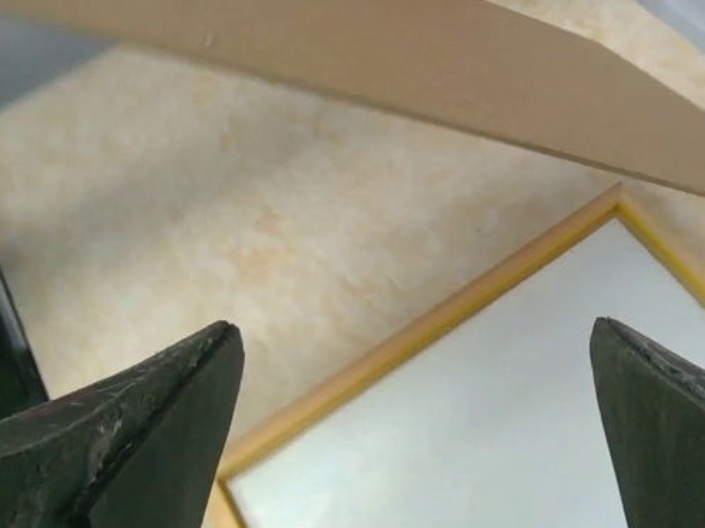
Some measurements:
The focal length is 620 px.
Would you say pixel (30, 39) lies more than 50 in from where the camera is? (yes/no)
No.

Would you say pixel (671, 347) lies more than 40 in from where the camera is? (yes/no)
No.

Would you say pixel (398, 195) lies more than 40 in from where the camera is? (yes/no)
No.

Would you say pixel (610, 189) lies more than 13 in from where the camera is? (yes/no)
Yes.

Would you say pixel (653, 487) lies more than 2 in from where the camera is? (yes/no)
Yes.

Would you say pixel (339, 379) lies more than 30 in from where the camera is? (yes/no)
No.

